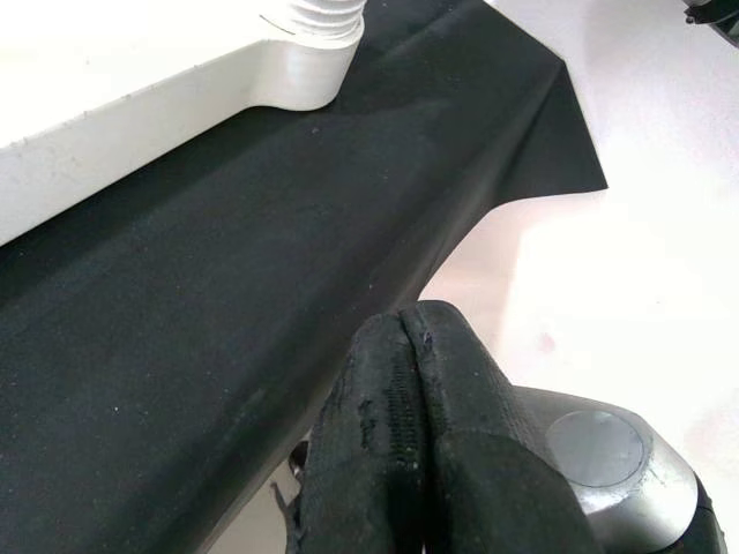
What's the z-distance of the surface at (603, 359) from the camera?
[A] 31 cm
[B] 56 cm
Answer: [B] 56 cm
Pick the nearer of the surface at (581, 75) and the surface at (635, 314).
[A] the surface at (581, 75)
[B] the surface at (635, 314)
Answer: [A] the surface at (581, 75)
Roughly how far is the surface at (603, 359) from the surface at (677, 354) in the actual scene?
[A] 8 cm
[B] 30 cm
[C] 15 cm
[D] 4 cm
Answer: [A] 8 cm
